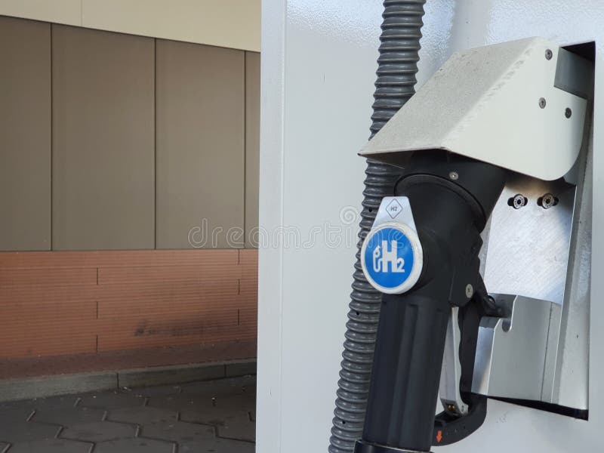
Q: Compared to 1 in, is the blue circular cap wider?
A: Yes
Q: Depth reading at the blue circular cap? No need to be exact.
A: About 39 in
